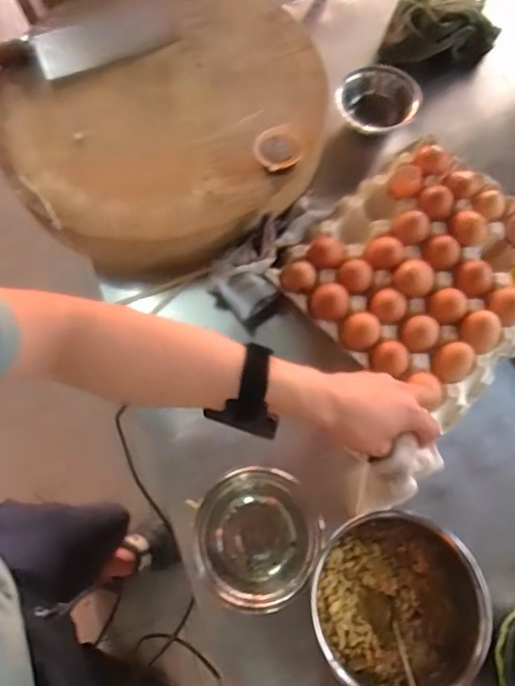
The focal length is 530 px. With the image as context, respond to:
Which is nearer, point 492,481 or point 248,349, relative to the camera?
point 248,349

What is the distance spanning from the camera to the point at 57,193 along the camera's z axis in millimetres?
675

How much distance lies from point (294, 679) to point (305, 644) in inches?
1.37

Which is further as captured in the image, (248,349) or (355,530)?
(355,530)

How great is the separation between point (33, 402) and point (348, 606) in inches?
39.91

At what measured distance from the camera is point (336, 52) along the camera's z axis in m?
0.90

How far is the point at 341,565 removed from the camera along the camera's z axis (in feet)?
1.75

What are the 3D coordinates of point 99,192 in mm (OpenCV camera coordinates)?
(-202, -193, 666)

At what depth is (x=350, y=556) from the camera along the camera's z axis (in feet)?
1.76

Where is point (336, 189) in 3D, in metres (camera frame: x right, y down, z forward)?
(0.122, -0.237, 0.805)

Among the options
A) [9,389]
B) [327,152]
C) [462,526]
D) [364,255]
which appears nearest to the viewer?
[462,526]

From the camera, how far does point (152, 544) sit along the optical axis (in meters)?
1.27

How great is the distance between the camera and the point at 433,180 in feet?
2.35

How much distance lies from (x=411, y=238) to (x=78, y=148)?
0.45m

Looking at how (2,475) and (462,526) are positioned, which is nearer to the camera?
(462,526)

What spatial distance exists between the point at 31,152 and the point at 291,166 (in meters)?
0.34

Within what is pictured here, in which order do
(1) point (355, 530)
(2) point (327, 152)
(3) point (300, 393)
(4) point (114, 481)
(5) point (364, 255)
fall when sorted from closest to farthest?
(3) point (300, 393) → (1) point (355, 530) → (5) point (364, 255) → (2) point (327, 152) → (4) point (114, 481)

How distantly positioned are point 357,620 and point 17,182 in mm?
645

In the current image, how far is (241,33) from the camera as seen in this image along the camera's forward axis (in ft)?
2.58

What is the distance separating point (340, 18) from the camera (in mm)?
932

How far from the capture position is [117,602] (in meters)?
1.25

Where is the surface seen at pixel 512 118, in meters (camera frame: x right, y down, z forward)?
(0.399, -0.353, 0.814)

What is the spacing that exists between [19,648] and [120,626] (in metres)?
0.88
